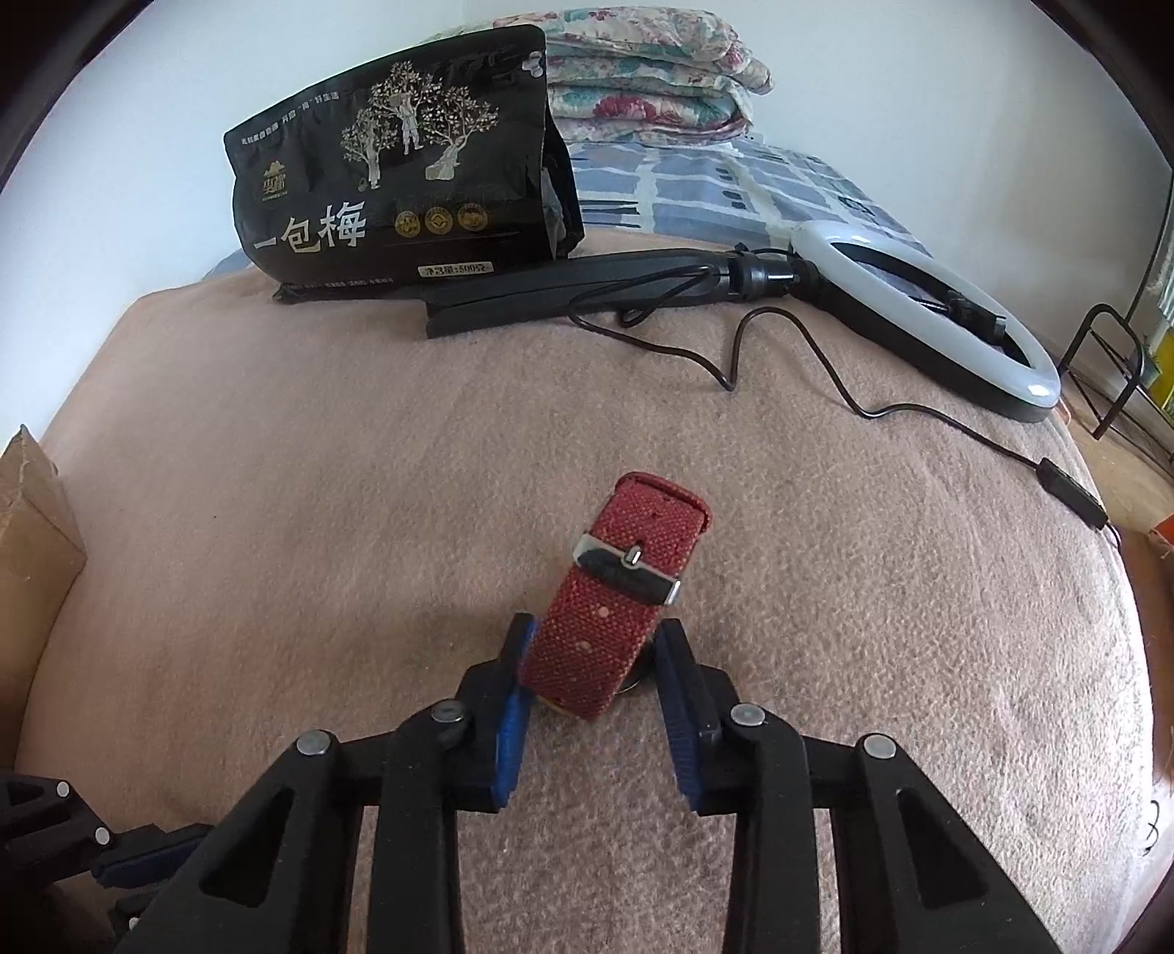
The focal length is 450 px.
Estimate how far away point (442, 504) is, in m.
0.15
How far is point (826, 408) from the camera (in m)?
0.18
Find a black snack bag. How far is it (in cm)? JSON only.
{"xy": [425, 164], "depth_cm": 16.8}
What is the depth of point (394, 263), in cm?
21.3
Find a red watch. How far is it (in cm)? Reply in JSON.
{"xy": [633, 555], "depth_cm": 9.2}
